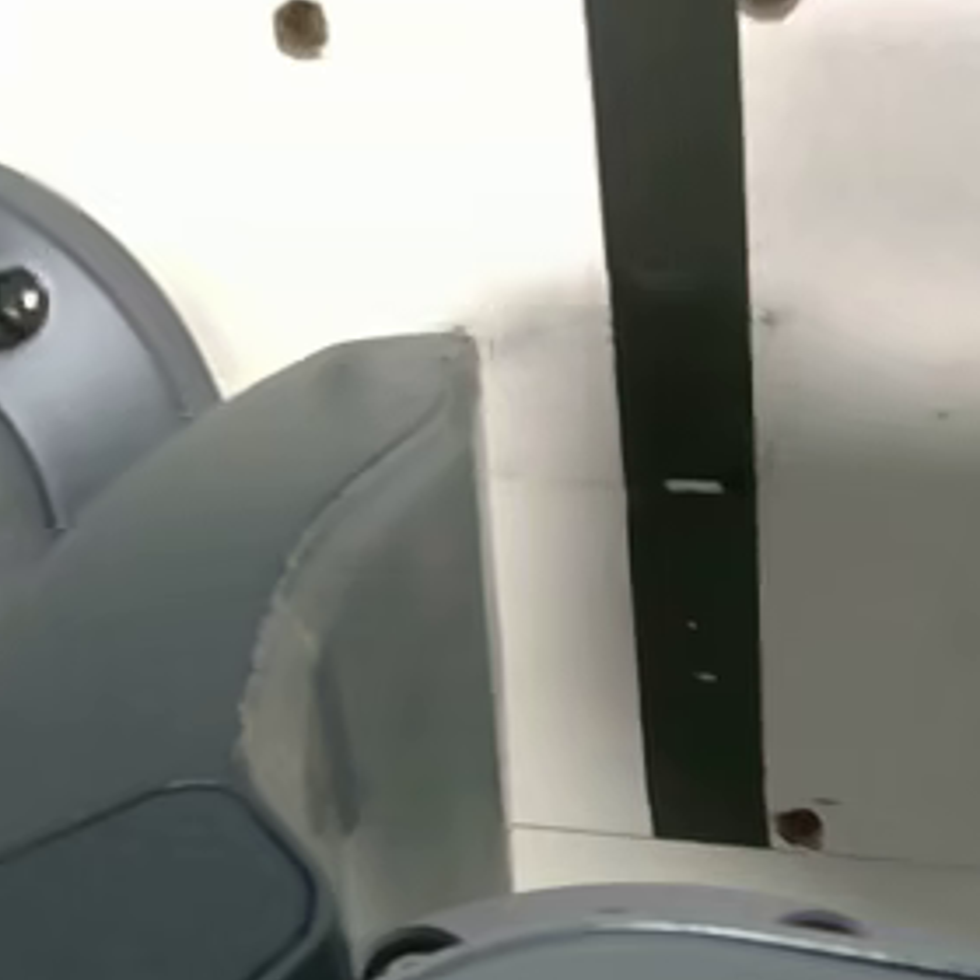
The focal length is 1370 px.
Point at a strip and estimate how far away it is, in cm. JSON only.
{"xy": [673, 369], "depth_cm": 19.9}
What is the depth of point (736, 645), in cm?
21.6
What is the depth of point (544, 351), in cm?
20.3
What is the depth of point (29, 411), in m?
0.206
